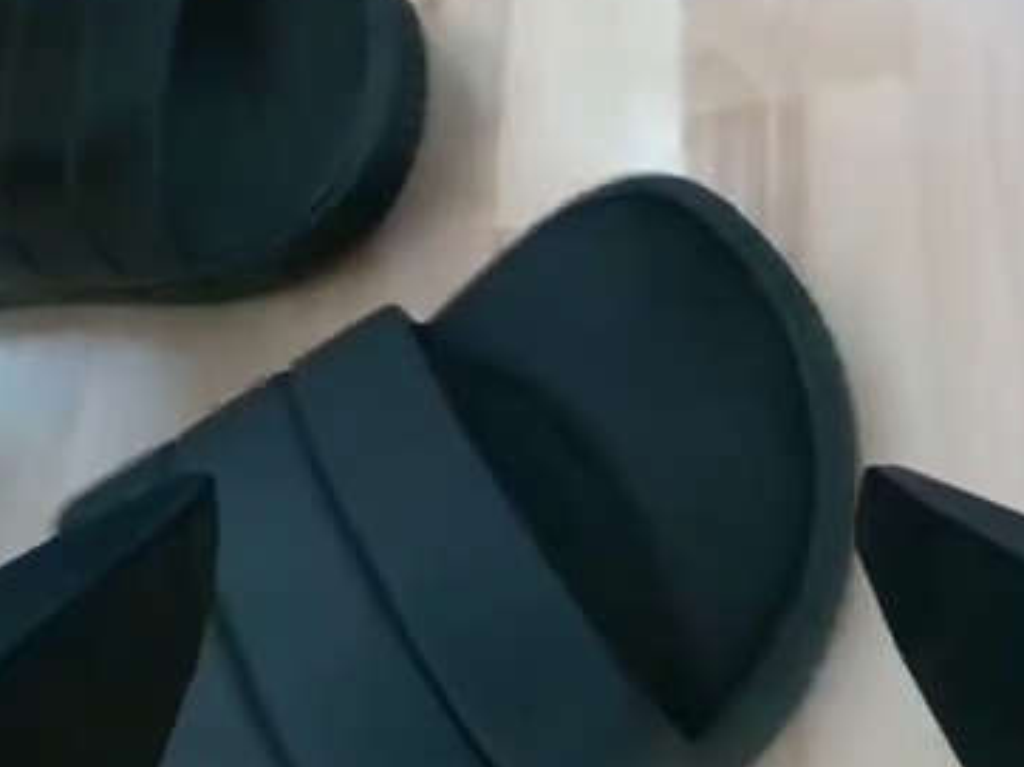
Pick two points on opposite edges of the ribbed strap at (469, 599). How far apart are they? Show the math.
Actual span ≈ 2.6 cm
Edge pixels: (412, 638), (537, 556)
Span in pixels = √((537 − 412)² + (638 − 556)²) = 149 px
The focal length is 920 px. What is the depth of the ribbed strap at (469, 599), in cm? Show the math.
Distance from the camera = focal length × actual span / span in pixels = 920 × 2.6 / 149 = 16.1 cm
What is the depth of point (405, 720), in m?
0.155
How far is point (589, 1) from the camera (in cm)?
23.2
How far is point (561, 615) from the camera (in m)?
0.152
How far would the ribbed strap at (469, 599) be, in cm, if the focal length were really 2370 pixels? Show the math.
Distance from the camera = focal length × actual span / span in pixels = 2370 × 2.6 / 149 = 41.4 cm
